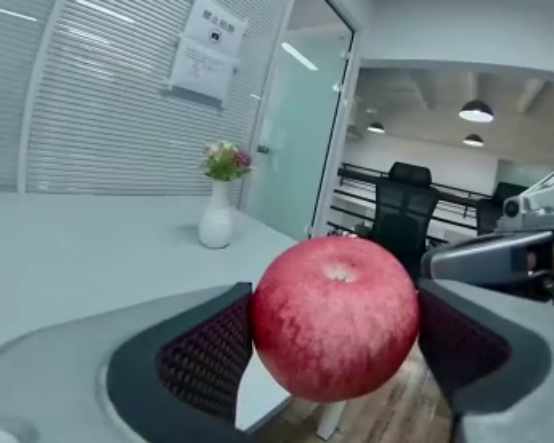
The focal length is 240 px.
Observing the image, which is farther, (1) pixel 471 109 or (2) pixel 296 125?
(1) pixel 471 109

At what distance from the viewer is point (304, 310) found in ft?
0.254

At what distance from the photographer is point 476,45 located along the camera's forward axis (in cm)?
123.1

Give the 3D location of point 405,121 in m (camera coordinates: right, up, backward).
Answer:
(2.536, 1.981, -4.092)

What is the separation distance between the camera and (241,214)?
3.677 ft

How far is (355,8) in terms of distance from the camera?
1.620 meters

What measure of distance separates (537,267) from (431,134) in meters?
4.950

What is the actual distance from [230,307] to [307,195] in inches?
86.02

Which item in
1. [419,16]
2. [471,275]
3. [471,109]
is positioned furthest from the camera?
[471,109]

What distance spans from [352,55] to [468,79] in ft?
9.034

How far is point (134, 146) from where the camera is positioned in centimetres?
102.4

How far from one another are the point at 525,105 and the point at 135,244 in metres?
5.328

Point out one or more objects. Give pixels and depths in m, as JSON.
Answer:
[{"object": "apple", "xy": [336, 317], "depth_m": 0.074}]

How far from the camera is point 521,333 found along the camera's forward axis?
39mm

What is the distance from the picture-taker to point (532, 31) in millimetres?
866

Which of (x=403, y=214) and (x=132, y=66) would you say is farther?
(x=403, y=214)

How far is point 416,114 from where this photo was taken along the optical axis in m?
3.915

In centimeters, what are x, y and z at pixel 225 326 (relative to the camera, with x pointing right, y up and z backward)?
(-1.7, -3.4, -8.0)
